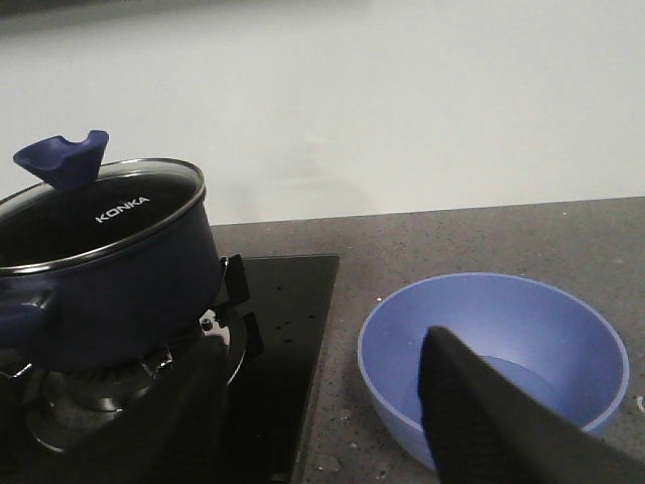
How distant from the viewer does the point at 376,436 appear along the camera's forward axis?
1.089 ft

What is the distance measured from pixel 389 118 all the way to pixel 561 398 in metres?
0.342

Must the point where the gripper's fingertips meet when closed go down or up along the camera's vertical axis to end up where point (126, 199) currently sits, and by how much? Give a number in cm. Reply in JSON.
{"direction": "up", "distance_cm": 5.3}

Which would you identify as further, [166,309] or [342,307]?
[342,307]

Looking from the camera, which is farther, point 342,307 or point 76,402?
point 342,307

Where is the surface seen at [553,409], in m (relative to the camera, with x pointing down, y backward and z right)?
(0.112, -0.314, 0.143)

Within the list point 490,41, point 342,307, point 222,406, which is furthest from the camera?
point 490,41

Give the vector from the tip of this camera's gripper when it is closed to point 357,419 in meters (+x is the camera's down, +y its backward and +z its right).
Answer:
(0.100, -0.229, 0.021)

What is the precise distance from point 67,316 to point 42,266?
0.113ft

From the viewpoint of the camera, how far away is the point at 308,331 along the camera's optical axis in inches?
16.92

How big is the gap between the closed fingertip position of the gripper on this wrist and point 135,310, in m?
0.234

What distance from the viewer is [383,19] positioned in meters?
0.505

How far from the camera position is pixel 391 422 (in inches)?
10.67

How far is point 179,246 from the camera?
325mm

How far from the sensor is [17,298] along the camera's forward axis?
288 mm

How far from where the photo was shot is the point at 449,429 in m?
0.096

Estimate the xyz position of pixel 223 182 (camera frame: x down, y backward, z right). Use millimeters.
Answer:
(-62, -622, -130)

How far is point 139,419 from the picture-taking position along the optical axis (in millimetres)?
78

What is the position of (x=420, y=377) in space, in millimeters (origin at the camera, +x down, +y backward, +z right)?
(34, -116, 22)

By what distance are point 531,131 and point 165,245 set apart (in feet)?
1.357

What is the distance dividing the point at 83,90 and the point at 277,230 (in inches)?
11.05

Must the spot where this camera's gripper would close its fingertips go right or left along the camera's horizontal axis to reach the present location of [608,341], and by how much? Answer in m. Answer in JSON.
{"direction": "right", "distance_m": 0.160}

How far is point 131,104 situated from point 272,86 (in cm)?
17.4

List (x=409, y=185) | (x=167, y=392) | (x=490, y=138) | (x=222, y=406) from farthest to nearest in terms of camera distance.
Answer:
(x=409, y=185) > (x=490, y=138) > (x=222, y=406) > (x=167, y=392)

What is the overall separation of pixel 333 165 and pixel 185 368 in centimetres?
51.0

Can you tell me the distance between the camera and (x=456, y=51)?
0.510 metres

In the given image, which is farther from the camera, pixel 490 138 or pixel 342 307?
pixel 490 138
